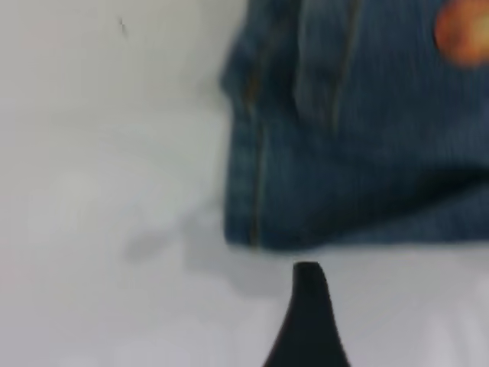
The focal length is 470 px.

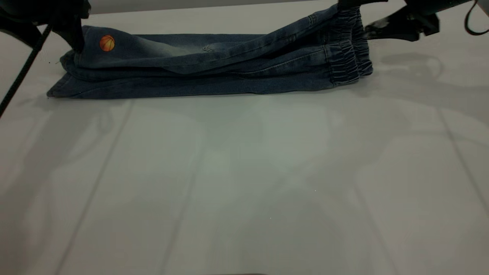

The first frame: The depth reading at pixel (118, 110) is 21.2 cm.
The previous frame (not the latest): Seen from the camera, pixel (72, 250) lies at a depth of 21.3 cm.
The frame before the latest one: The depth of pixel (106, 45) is 21.7 cm.
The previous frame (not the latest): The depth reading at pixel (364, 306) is 20.9 cm.
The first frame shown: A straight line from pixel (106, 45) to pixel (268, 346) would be 15.7 cm long.
